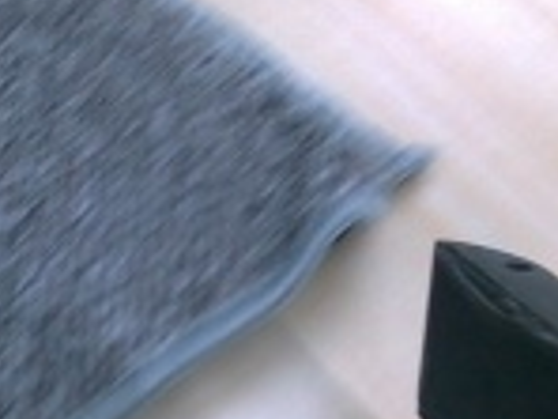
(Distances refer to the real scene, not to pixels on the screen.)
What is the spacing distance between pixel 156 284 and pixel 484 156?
0.067 m

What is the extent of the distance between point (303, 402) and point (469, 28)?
0.091 meters

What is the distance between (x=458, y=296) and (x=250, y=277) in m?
0.050

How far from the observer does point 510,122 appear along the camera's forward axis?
0.165 m

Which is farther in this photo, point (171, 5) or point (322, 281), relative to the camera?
point (171, 5)

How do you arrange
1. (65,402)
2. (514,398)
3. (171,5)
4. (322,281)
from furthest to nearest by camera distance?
(171,5), (322,281), (65,402), (514,398)

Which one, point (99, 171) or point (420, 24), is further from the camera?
point (420, 24)

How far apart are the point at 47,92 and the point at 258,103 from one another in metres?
0.039

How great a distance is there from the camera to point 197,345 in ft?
0.411

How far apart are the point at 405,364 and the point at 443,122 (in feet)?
0.169

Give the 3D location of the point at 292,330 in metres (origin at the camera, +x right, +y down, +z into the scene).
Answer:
(0.002, 0.019, 0.133)

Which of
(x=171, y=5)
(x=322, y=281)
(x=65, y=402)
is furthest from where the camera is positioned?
(x=171, y=5)

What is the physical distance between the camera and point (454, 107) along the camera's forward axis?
16.6 cm

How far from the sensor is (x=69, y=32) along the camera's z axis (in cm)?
15.8

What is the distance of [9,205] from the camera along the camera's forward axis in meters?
0.132

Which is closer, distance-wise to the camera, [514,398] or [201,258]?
[514,398]

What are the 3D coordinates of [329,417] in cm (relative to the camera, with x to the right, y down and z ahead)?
(0.7, 3.1, 12.5)

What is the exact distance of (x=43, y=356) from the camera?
0.394ft

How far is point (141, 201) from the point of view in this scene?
0.138 m

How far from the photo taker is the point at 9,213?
0.432ft

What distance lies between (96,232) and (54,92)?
0.106ft

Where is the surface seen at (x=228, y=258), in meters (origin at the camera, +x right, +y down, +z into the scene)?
(-0.009, 0.008, 0.136)

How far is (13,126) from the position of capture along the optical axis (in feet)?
0.470
